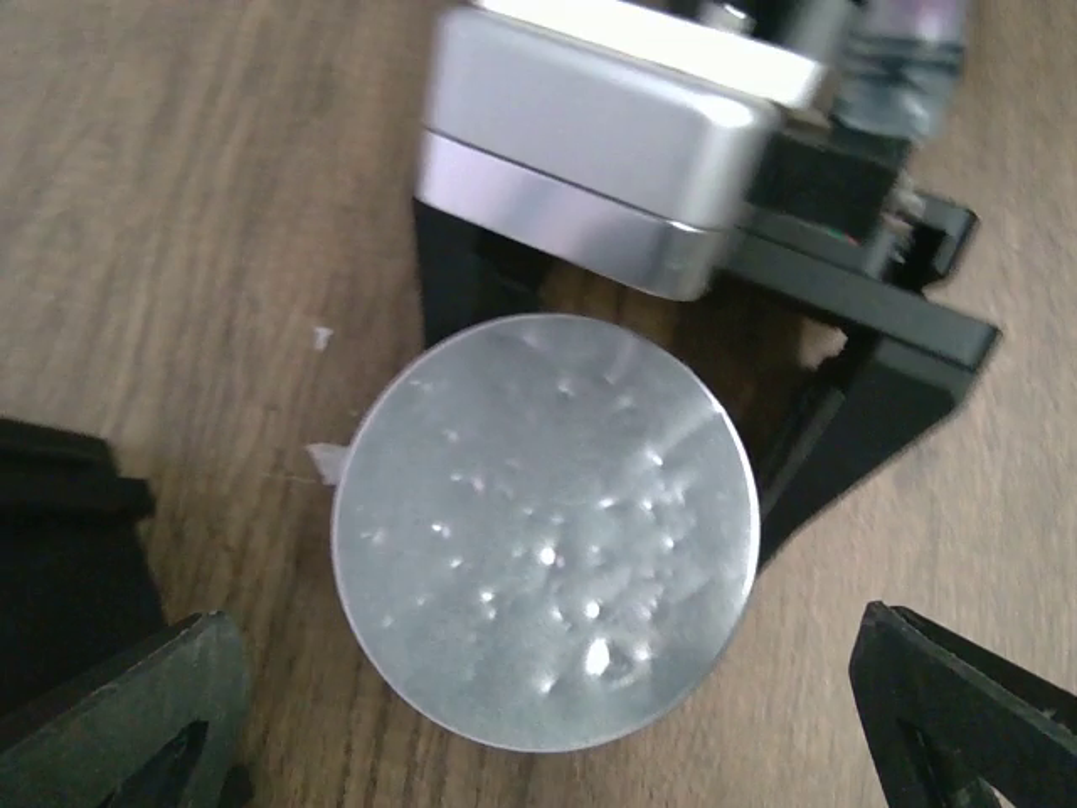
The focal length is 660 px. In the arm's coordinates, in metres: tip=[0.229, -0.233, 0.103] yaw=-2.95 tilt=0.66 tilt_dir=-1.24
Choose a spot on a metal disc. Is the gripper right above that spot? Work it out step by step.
Metal disc: pixel (547, 512)
Spot straight below the gripper: (565, 631)
Error right in the picture ~ -0.003 m
Error up in the picture ~ 0.022 m
Picture right, in the arm's axes = (cos(yaw), sin(yaw)) = (cos(-2.95), sin(-2.95)) = (-0.982, -0.190)
Picture up, in the arm's axes = (-sin(yaw), cos(yaw)) = (0.190, -0.982)
Move = error right * picture right + error up * picture up = -0.003 * (-0.982, -0.190) + 0.022 * (0.190, -0.982) = (0.007, -0.021) m
Goal = tip + move = (0.229, -0.233) + (0.007, -0.021) = (0.236, -0.254) m
Length of the move = sqrt(0.007**2 + (-0.021)**2) = 0.022 m
Lined up (within 0.02 m)? 0.022 >= 0.02, so no
